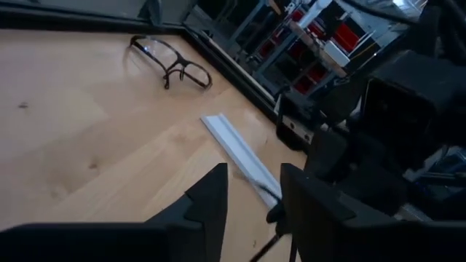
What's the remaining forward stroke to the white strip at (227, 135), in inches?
9.7 inches

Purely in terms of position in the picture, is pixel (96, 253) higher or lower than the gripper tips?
Lower

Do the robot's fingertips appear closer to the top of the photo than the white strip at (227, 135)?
No

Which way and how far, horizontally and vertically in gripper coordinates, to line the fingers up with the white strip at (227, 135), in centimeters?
Left 2.2 centimeters, then down 7.3 centimeters

